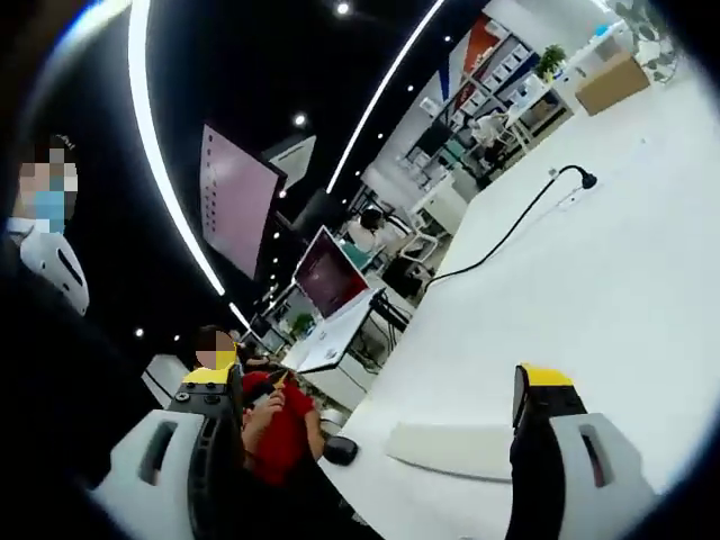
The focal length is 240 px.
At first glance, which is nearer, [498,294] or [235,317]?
[498,294]

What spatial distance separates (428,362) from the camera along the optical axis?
409mm

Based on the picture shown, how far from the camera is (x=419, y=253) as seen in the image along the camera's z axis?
8.164 ft

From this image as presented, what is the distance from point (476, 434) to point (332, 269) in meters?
0.623

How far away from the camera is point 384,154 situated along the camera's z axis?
601.2 cm

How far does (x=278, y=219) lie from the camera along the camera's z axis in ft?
2.641

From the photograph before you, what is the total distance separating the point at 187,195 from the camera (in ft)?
8.212

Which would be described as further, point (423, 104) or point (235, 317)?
point (235, 317)

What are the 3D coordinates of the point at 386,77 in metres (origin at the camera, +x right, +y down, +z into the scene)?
(0.242, -3.316, 3.312)

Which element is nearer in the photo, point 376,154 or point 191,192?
point 191,192

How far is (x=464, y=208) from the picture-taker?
3464 millimetres

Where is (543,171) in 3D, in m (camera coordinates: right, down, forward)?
(0.501, -0.266, 0.528)

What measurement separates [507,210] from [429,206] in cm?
318.1

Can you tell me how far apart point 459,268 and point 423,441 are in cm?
46.6

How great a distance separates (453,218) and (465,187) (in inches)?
33.58

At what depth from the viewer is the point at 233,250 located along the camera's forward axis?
89.0 cm

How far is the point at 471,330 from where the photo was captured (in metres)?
0.373

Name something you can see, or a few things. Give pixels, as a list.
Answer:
- black cable (510,232)
